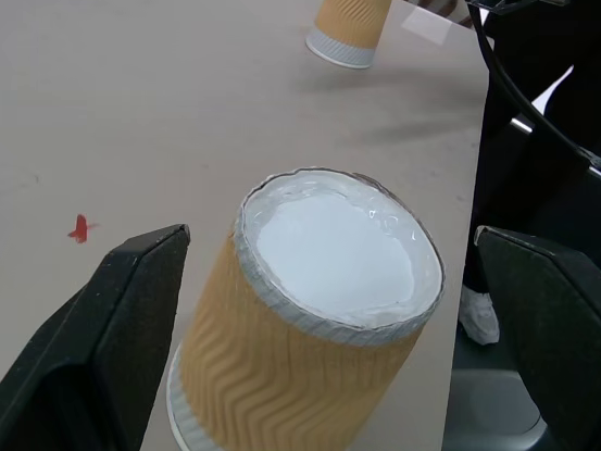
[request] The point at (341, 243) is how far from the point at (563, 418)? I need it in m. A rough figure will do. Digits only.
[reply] 0.06
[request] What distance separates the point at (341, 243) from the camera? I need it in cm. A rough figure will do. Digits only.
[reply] 11
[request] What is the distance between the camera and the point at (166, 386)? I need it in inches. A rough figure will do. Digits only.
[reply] 6
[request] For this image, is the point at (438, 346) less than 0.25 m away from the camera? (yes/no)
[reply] Yes
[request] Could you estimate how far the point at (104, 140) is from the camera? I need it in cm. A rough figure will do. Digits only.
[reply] 23
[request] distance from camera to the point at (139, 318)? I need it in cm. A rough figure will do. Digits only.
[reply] 7
